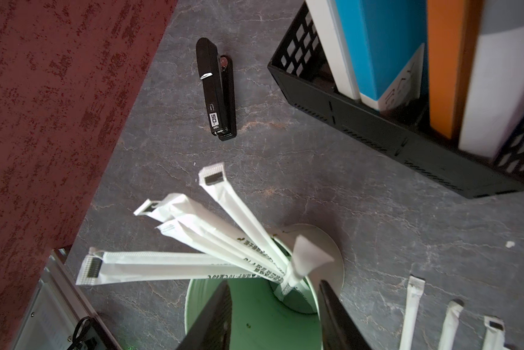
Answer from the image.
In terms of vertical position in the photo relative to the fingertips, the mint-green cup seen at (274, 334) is further down.
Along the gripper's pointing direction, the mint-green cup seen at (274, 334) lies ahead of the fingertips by 6 cm.
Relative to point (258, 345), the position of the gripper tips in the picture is higher.
